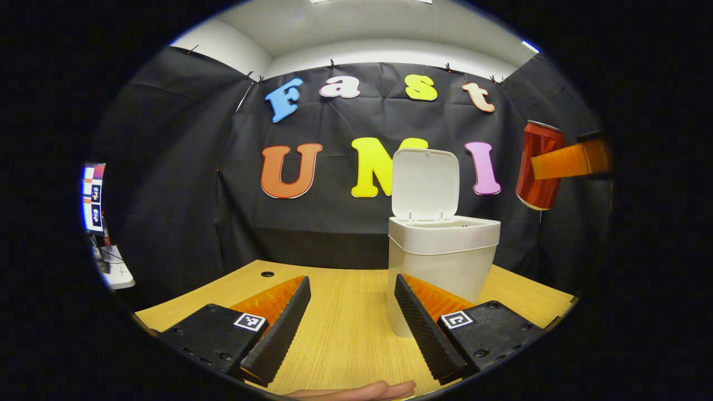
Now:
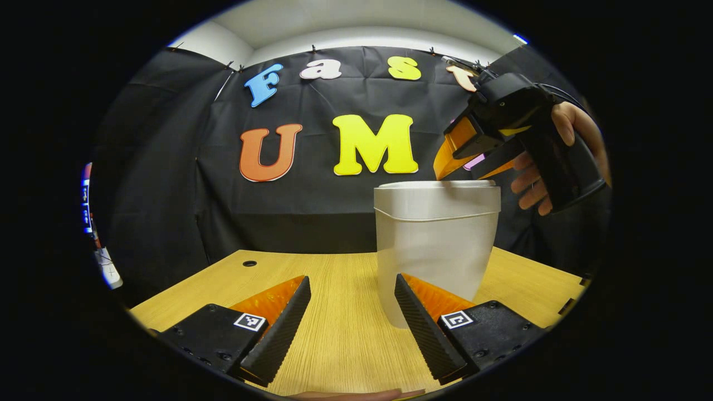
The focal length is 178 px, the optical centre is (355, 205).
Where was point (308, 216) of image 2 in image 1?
[325, 234]
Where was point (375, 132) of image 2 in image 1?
[392, 156]
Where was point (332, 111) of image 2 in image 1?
[351, 132]
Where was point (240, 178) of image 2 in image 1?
[262, 193]
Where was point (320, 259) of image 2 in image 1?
[335, 273]
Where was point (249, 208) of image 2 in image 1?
[269, 222]
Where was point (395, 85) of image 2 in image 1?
[412, 106]
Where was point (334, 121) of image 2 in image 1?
[353, 143]
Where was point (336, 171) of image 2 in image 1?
[354, 193]
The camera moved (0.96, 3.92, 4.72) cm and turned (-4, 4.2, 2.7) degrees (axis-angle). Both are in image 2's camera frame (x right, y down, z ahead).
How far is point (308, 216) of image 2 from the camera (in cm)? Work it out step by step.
Same point in image 1: (325, 234)
Lens distortion: small
With the camera's turn undone = (325, 234) rotated by (4, -4.2, -2.7) degrees = (313, 223)
Disparity in y = 223 - 216 = 7 px, too small to triangulate
Estimated depth ≈ 65.2 cm
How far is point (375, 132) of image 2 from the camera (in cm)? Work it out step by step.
Same point in image 1: (392, 156)
Lens distortion: too large to triangulate
Estimated depth ≈ 66.9 cm
